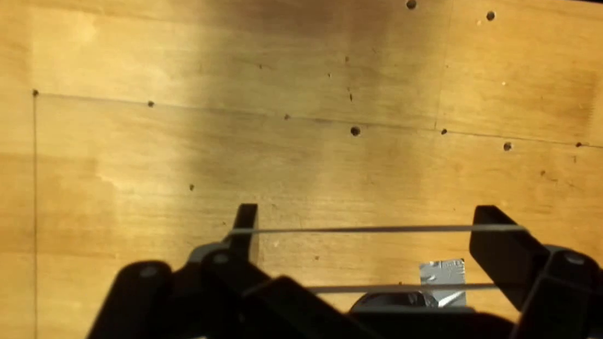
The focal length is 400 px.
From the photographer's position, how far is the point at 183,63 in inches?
14.59

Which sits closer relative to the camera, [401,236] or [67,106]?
[67,106]

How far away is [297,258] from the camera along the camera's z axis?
0.409 meters

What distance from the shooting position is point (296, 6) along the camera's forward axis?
37.5 centimetres

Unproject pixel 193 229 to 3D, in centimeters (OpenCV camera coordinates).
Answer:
(-10.6, 5.8, 39.3)

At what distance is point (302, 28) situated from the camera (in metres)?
0.378

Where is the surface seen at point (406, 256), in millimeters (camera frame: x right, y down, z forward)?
(108, 90, 423)

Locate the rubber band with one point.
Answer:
(365, 230)

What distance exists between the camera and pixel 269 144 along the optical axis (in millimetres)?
391

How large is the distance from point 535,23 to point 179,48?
349 mm

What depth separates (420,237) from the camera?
0.422 meters

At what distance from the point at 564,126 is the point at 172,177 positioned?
40.2 cm

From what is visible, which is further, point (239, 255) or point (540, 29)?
point (540, 29)

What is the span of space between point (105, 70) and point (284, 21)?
0.171 metres

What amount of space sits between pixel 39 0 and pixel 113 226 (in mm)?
214

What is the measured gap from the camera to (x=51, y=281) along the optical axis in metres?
0.387

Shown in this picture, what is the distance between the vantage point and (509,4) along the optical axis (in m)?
0.398

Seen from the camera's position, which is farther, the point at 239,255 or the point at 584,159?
the point at 584,159
